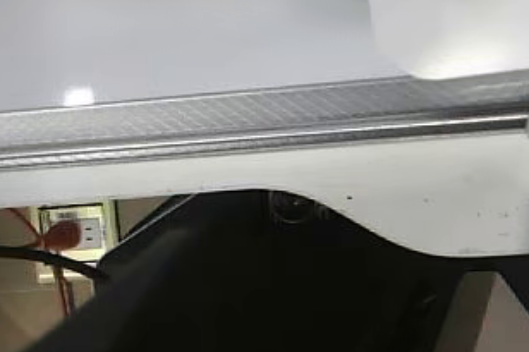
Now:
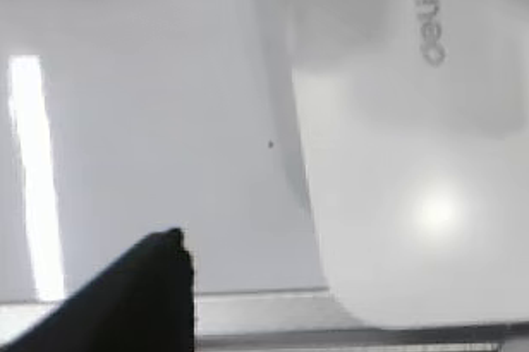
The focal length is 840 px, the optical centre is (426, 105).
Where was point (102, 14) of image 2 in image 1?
out of view
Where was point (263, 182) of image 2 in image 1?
out of view
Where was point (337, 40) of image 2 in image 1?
out of view
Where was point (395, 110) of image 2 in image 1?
out of view
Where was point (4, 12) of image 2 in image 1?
out of view
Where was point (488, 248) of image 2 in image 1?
out of view
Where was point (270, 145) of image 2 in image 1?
out of view
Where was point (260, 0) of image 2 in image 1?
out of view
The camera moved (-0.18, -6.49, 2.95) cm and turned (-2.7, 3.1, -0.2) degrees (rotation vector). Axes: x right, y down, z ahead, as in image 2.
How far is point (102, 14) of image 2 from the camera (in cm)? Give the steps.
Same point in image 1: out of view, so can't triangulate
Depth ≈ 21.1 cm
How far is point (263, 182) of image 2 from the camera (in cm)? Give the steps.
Same point in image 1: out of view, so can't triangulate
Depth ≈ 21.0 cm
